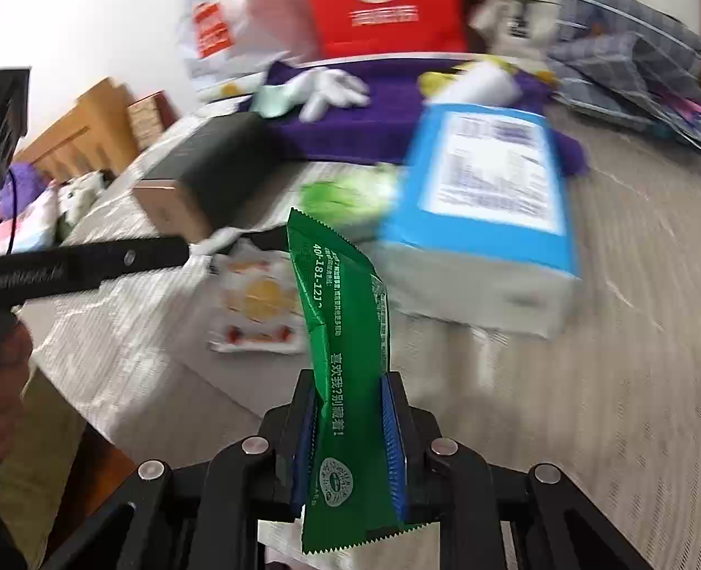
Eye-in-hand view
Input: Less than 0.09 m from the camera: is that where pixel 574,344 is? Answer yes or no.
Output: no
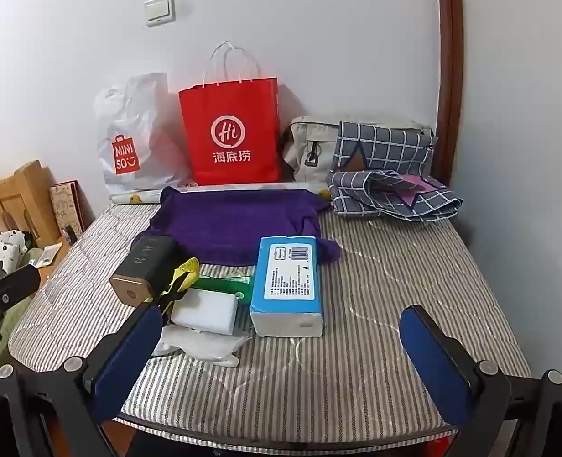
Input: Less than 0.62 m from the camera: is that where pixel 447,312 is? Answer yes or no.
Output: yes
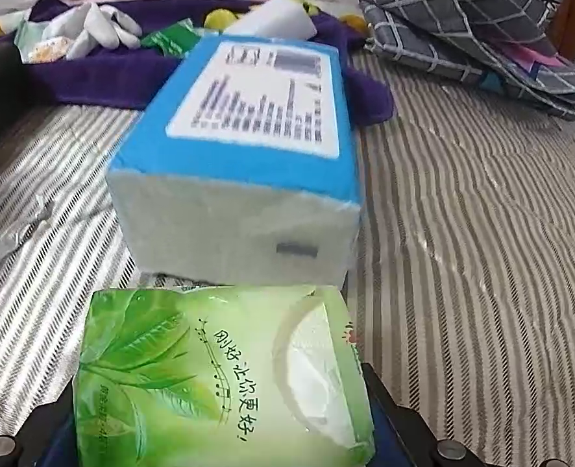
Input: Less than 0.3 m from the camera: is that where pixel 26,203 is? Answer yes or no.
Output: yes
